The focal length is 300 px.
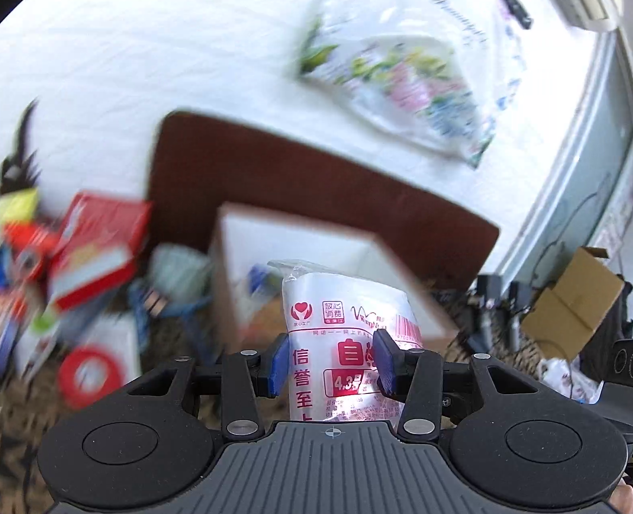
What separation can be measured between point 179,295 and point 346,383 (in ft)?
1.042

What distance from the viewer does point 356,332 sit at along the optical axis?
5.60 inches

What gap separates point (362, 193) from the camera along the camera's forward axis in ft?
1.799

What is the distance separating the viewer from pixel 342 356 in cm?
13.3

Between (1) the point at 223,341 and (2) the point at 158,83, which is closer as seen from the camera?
(1) the point at 223,341

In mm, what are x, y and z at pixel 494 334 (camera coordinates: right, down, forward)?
(468, 202, 673)

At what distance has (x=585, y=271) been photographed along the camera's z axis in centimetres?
98.8

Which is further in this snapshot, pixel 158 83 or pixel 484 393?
pixel 158 83

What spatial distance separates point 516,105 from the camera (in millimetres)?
579

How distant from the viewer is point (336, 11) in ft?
1.079

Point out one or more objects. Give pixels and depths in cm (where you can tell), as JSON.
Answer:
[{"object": "red box", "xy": [97, 236], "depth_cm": 31.6}, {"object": "clear bag", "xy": [342, 316]}, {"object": "white wall", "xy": [157, 67], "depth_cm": 32.8}, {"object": "open cardboard box", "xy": [318, 244], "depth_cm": 54.4}]

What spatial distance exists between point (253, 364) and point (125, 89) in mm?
449

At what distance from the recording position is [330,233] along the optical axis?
0.539 meters

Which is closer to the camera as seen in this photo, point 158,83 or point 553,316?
point 158,83

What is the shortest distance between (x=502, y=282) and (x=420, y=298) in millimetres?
311

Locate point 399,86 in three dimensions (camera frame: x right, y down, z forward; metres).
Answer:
(0.135, -0.291, 0.436)

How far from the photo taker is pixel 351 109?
1.540 ft

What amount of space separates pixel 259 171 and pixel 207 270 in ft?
0.580
